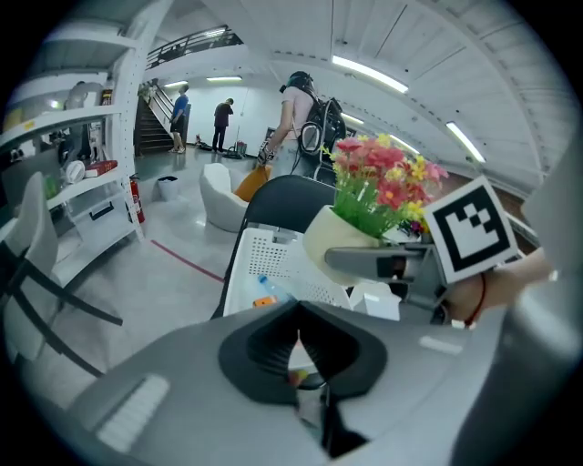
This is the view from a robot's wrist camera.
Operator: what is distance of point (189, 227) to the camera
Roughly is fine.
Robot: Around 1.13 meters.
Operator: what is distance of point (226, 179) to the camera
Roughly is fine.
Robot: Around 1.36 meters.
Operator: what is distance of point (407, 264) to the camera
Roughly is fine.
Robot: Around 0.10 meters.
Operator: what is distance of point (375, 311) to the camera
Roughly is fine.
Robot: Around 0.49 meters.
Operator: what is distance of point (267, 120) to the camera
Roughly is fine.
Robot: Around 3.20 meters.
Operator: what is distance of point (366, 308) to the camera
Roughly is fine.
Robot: Around 0.50 meters.
